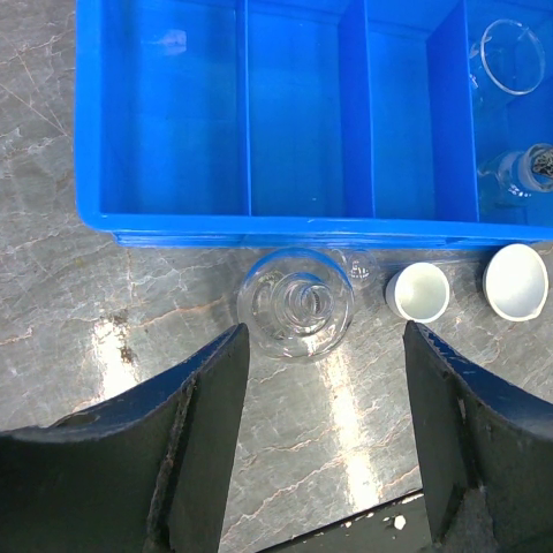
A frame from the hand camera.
**Question:** From the tips of the fingers, how far forward along the approach axis is the blue bin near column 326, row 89? In centimeters, please. Leave out the unit.
**Answer:** 26.8

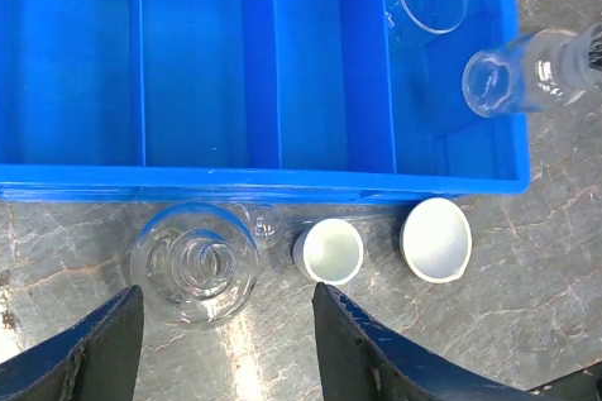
**Question:** From the tips of the fingers, how far forward along the approach axis is the blue bin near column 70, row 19? In centimeters, please. Leave out the unit.
**Answer:** 24.3

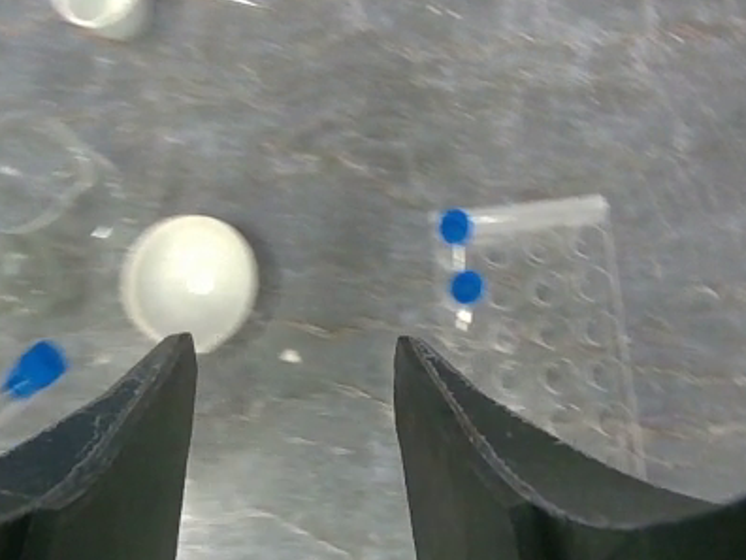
**Question:** From the tips of the fingers, how far forward along the approach axis is the small white round dish near column 187, row 280? In centimeters, please. Leave out the unit.
**Answer:** 14.5

